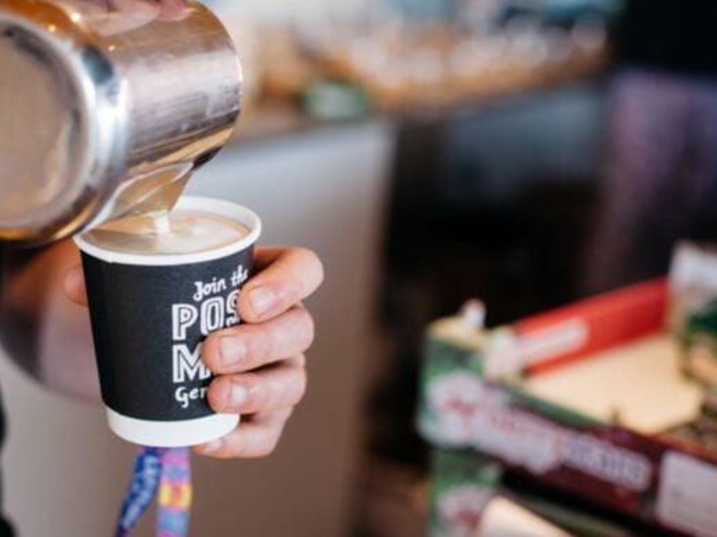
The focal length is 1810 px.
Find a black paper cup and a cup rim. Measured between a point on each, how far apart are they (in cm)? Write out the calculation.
Black paper cup: at (164, 330), depth ≈ 76.9 cm
Cup rim: at (194, 256), depth ≈ 75.7 cm
Difference in the image plane ≈ 3.4 cm
Depth difference = 76.9 - 75.7 = 1.2 cm
Distance = √(difference in the image plane² + depth difference²) = √(3.4² + 1.2²) = 3.6 cm
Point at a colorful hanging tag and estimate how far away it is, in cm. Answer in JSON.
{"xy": [174, 500], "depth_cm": 86.8}
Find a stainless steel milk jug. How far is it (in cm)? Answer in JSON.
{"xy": [70, 106], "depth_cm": 67.9}
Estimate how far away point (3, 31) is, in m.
0.685
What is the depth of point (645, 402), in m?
1.069
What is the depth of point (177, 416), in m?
0.784
